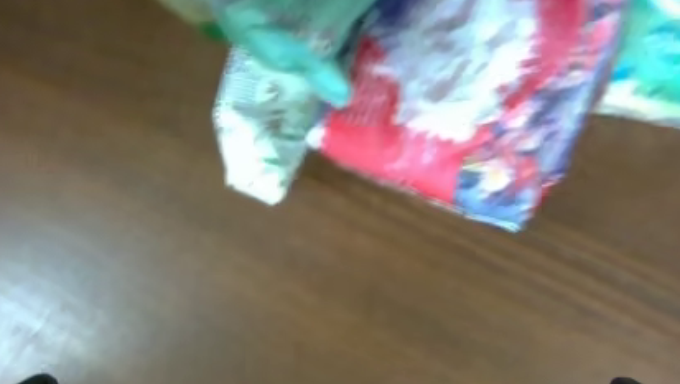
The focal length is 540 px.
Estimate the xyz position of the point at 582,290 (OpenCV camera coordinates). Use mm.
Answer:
(130, 53, 289)

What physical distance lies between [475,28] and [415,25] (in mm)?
29

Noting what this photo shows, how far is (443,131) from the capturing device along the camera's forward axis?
258mm

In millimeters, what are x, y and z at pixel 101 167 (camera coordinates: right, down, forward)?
(-172, -18, 379)

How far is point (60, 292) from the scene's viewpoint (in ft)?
1.230

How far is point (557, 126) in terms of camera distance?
0.247 metres

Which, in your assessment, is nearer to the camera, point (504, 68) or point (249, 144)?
point (504, 68)

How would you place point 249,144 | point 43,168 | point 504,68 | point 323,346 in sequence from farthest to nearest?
point 43,168
point 323,346
point 249,144
point 504,68

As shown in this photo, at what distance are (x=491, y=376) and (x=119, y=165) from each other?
0.281 metres

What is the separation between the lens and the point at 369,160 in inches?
10.76

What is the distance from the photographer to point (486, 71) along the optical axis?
0.842 ft

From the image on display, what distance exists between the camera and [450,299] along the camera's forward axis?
30.6cm

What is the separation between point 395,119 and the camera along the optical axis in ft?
0.868

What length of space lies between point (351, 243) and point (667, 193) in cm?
17.3

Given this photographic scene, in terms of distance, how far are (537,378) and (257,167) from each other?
0.626ft

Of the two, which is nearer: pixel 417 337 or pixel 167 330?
pixel 417 337

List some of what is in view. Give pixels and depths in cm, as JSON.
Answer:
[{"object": "small green packet", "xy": [677, 23], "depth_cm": 26.5}, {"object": "red packet", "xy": [471, 89], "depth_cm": 25.7}]

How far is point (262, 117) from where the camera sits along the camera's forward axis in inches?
11.75
